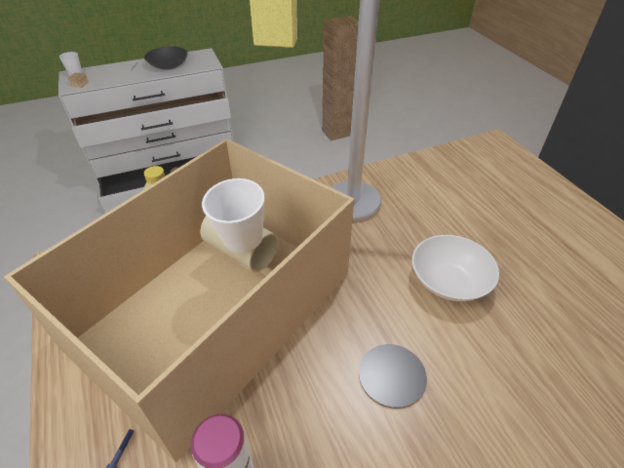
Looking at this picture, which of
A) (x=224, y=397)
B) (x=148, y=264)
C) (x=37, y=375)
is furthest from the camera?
(x=148, y=264)

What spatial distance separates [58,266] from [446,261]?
23.64 inches

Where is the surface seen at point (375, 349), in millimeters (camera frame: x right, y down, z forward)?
(94, 171, 653)

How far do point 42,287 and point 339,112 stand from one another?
6.418ft

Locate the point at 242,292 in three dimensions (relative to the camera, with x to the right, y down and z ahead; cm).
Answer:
(-11.5, 9.7, 72.8)

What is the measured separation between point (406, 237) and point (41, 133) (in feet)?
8.080

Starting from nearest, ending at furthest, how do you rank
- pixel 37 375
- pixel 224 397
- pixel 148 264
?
pixel 224 397
pixel 37 375
pixel 148 264

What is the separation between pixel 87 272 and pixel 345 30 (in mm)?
1789

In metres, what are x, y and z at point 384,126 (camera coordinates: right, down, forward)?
(0.419, -0.621, 2.546)

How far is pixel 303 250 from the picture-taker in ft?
1.895

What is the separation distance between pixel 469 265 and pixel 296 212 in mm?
311

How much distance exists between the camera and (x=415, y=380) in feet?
2.029

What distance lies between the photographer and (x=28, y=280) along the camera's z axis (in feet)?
1.841

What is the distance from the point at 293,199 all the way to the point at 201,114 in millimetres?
1389

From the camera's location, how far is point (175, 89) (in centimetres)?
189.4

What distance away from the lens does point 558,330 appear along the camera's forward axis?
681 millimetres

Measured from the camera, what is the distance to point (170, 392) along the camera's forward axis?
1.528 feet

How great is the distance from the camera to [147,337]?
0.669m

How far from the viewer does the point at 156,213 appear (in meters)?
0.688

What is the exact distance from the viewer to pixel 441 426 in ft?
1.895

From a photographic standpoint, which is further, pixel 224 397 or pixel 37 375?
pixel 37 375

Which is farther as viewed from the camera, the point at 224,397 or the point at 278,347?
the point at 278,347

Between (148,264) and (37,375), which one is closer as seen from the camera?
(37,375)
